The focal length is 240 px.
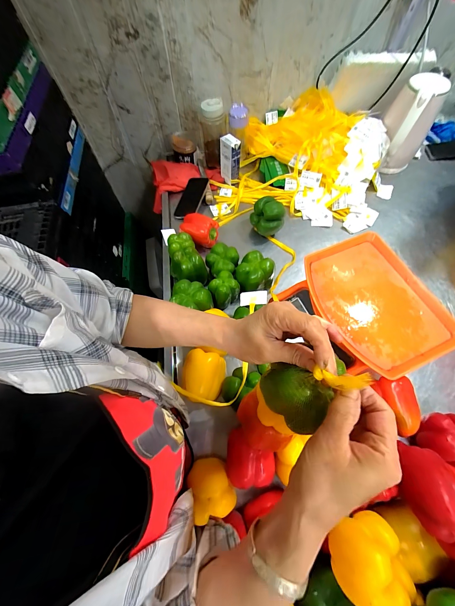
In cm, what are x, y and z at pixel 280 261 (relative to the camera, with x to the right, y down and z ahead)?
(15.1, -11.8, 67.4)

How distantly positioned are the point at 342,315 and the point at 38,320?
478 mm

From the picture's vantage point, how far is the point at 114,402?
0.767 feet

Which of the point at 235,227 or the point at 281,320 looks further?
the point at 235,227

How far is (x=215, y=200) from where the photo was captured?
2.489 ft

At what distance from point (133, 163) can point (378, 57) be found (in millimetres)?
827

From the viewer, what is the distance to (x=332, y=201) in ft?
2.314

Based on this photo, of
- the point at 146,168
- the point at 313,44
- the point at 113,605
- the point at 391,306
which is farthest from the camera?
the point at 146,168

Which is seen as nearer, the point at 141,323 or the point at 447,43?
the point at 141,323

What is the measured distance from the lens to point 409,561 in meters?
0.337

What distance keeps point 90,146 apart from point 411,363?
108.4 cm

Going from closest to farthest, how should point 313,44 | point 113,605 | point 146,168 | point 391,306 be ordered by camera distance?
1. point 113,605
2. point 391,306
3. point 313,44
4. point 146,168

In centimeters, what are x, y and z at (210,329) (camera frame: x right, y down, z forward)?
(-2.1, 3.3, 29.2)

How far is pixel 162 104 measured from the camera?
75.2 cm

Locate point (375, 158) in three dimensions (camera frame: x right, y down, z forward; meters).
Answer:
(0.440, -0.430, 0.701)

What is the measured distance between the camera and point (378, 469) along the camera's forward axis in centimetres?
17.6

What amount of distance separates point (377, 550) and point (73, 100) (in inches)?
46.36

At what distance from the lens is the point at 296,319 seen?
0.221 metres

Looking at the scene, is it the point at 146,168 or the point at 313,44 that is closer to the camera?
the point at 313,44

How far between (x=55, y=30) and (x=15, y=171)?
0.399 meters

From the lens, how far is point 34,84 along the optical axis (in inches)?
22.51

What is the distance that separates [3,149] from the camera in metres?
0.461

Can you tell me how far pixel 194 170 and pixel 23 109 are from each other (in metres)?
0.422
